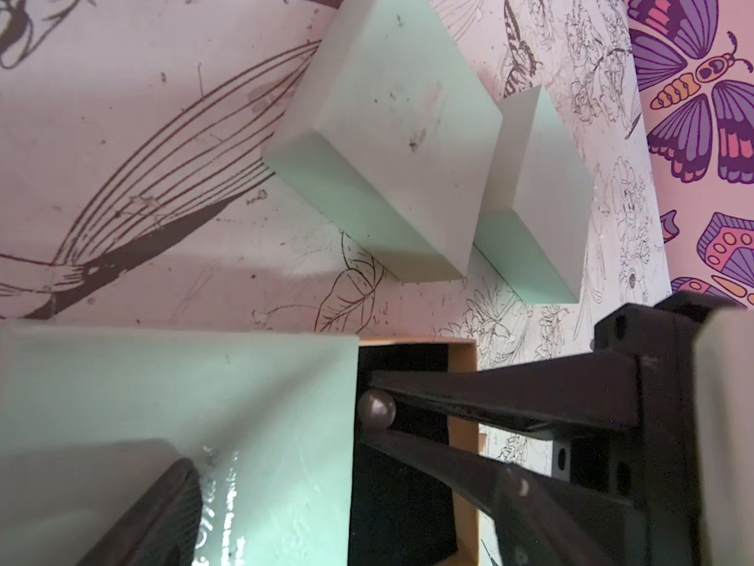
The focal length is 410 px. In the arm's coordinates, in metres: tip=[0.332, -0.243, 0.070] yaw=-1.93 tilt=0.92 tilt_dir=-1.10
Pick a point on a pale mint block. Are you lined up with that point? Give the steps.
Pale mint block: pixel (537, 199)
Spot straight below the gripper: (288, 460)
Gap right in the picture ≈ 0.159 m
Gap up in the picture ≈ 0.098 m
Picture right, in the arm's axes = (cos(yaw), sin(yaw)) = (cos(-1.93), sin(-1.93)) = (-0.352, -0.936)
Picture up, in the arm's axes = (-sin(yaw), cos(yaw)) = (0.936, -0.352)
Move = gap right × picture right + gap up × picture up = 0.159 × (-0.352, -0.936) + 0.098 × (0.936, -0.352) = (0.036, -0.183) m
Target = tip + move = (0.332, -0.243) + (0.036, -0.183) = (0.368, -0.426) m
Distance to move = √(0.036² + (-0.183)²) = 0.187 m
Lined up (within 0.02 m)? 0.187 ≥ 0.02, so no
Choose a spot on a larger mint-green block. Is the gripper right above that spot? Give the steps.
Larger mint-green block: pixel (383, 143)
Spot straight below the gripper: (288, 460)
Gap right in the picture ≈ 0.036 m
Gap up in the picture ≈ 0.095 m
Picture right, in the arm's axes = (cos(yaw), sin(yaw)) = (cos(-1.93), sin(-1.93)) = (-0.352, -0.936)
Picture up, in the arm's axes = (-sin(yaw), cos(yaw)) = (0.936, -0.352)
Move = gap right × picture right + gap up × picture up = 0.036 × (-0.352, -0.936) + 0.095 × (0.936, -0.352) = (0.076, -0.067) m
Target = tip + move = (0.332, -0.243) + (0.076, -0.067) = (0.408, -0.310) m
Distance to move = √(0.076² + (-0.067)²) = 0.101 m
Lined up (within 0.02 m)? 0.101 ≥ 0.02, so no
